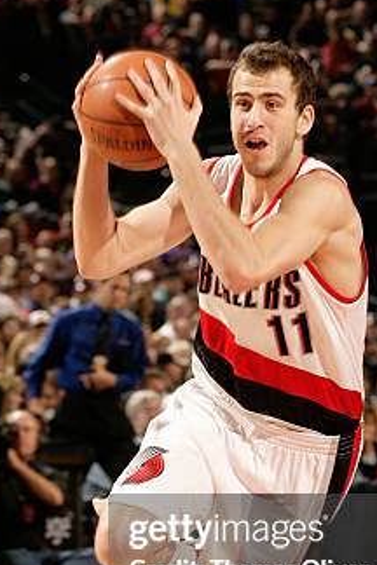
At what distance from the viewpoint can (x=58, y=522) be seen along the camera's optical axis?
41.6 feet

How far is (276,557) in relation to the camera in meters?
5.70

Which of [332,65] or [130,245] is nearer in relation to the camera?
[130,245]

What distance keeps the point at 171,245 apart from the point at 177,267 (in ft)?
39.8

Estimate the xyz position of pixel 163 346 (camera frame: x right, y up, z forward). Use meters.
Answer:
(-0.19, -0.47, 14.86)

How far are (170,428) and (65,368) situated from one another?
696cm

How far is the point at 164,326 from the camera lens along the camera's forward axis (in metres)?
15.6

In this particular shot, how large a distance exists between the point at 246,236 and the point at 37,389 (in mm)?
7767

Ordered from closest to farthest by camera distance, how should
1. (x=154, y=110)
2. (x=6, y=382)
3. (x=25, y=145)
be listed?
1. (x=154, y=110)
2. (x=6, y=382)
3. (x=25, y=145)

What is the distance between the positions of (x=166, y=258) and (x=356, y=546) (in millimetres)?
5741

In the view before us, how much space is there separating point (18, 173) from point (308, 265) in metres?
13.5

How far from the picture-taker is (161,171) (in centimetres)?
2071

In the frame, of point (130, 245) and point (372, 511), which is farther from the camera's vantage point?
point (372, 511)

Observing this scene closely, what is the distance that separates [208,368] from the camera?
5.88 meters

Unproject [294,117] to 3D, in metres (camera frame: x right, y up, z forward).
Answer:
(0.30, 0.47, 5.77)

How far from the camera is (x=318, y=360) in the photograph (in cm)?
578

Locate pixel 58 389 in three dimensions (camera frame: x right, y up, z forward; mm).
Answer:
(-859, -709, 13186)

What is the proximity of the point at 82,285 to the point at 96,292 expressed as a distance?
315 centimetres

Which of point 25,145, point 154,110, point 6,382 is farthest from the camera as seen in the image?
point 25,145

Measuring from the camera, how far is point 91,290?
15559 mm

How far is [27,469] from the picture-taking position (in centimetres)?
1229

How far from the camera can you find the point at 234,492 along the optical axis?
5706 millimetres

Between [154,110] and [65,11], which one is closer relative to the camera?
[154,110]
